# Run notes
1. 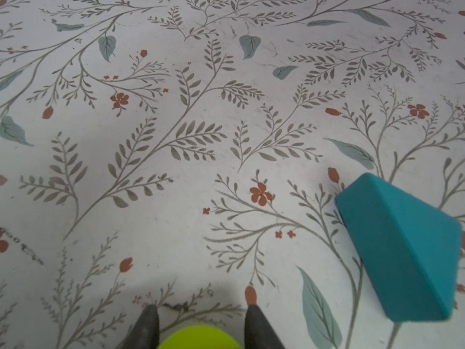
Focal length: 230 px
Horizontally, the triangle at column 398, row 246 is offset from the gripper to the right.
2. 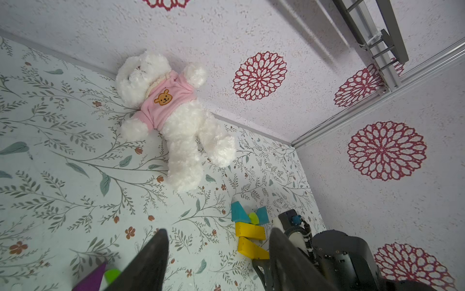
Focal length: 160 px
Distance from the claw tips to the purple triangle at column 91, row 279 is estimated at 24 cm.
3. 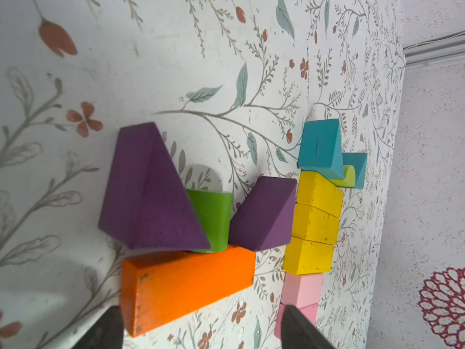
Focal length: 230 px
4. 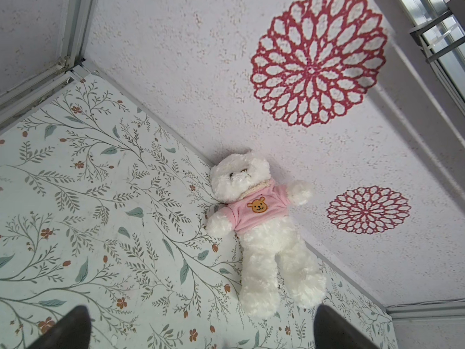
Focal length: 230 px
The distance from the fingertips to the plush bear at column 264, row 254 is 37 cm.
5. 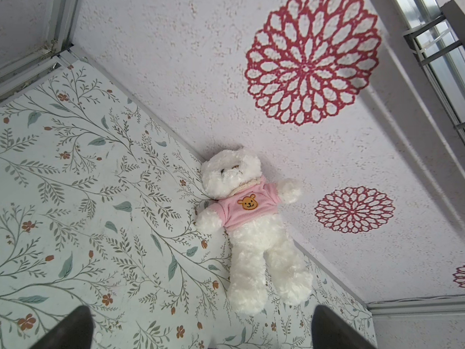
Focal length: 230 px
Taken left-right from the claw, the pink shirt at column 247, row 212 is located 8 cm right.
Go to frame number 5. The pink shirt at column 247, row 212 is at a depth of 45 cm.
